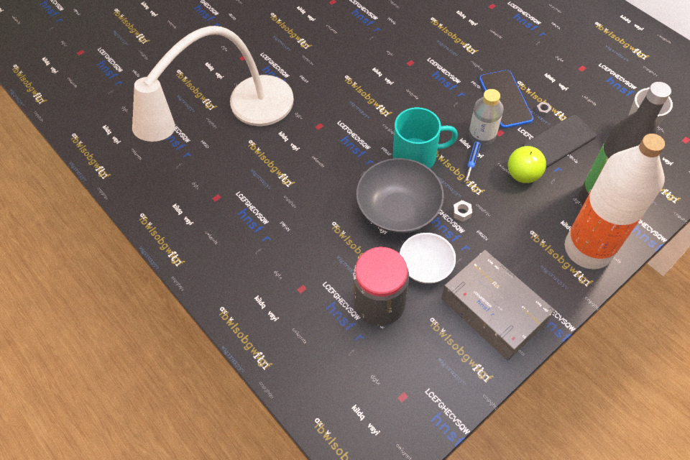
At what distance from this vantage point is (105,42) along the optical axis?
1.500m

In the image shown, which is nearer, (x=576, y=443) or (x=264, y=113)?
(x=264, y=113)

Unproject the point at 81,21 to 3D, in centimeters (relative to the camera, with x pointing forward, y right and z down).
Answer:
(153.6, -60.5, -47.9)

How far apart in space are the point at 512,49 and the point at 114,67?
2.854ft

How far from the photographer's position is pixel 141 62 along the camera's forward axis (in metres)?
1.467

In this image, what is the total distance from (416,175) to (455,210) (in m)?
0.101

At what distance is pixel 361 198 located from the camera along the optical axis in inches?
48.86

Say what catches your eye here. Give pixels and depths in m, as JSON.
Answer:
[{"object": "bowl", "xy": [399, 195], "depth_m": 1.274}, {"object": "screwdriver", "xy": [473, 158], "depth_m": 1.301}]

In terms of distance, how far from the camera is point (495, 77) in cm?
141.0

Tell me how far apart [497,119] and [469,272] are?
1.058 feet

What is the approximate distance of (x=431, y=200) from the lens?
1.249 meters

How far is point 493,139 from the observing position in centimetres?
132.7

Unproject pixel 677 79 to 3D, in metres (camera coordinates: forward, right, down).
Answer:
(1.407, 0.699, -0.317)

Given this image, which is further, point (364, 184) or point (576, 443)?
point (576, 443)

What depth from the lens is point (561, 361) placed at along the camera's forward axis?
6.167 ft

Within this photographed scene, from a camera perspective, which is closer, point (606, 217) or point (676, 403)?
point (606, 217)

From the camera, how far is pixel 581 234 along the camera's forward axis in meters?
1.135

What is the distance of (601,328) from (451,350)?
982 mm
